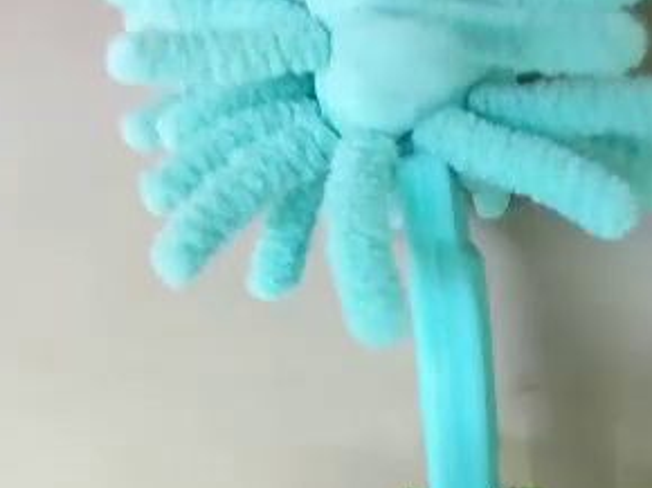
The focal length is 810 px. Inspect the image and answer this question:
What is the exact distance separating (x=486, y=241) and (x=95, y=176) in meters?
0.10

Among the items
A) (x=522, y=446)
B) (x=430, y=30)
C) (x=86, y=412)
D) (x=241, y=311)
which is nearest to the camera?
(x=430, y=30)

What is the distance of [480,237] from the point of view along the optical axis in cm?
15.9

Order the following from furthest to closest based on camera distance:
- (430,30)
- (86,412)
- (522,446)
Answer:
(86,412)
(522,446)
(430,30)

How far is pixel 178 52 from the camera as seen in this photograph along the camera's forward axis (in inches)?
4.67

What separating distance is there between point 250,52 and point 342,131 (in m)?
0.02

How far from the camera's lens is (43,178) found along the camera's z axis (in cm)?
21.7

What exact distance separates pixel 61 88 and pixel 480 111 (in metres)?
0.14

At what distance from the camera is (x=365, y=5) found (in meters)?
0.11

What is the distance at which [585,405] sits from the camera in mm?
153

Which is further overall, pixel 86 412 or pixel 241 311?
pixel 86 412

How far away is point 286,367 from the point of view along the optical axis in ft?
0.61

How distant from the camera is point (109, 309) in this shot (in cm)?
21.2

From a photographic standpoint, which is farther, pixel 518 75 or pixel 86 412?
pixel 86 412

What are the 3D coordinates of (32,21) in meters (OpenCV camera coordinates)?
(-0.082, -0.063, 0.211)

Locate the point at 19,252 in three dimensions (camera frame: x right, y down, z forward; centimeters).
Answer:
(-9.0, 0.1, 22.7)

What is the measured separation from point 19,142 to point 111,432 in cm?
8.6

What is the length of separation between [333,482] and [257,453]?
22 mm

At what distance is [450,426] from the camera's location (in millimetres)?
109

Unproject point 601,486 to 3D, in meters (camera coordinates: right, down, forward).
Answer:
(0.056, 0.049, 0.154)

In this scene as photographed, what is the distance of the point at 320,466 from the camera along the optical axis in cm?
18.7

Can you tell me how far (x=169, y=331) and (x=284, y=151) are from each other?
0.10m

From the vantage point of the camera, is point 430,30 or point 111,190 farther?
point 111,190
